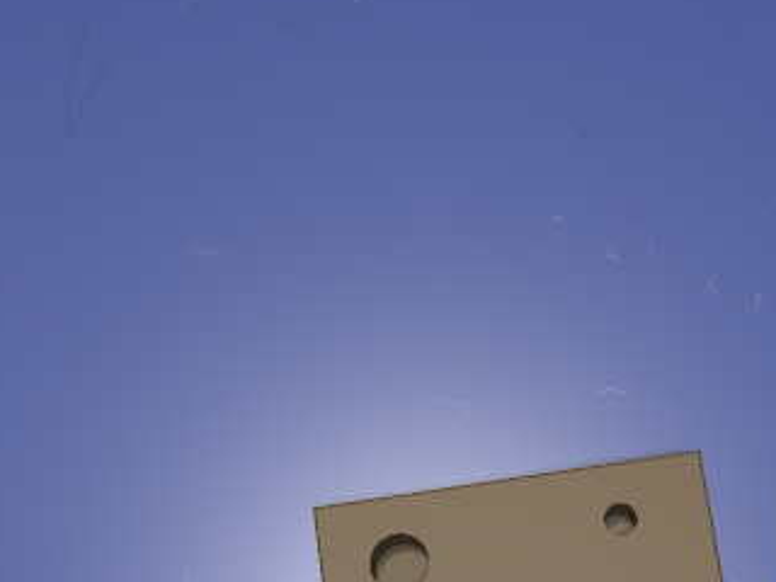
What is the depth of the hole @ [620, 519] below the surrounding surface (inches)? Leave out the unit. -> 0.4
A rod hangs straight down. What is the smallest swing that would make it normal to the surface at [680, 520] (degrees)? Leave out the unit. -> 0
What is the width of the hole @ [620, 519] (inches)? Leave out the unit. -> 0.2
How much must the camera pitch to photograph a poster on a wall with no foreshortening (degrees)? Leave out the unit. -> 72
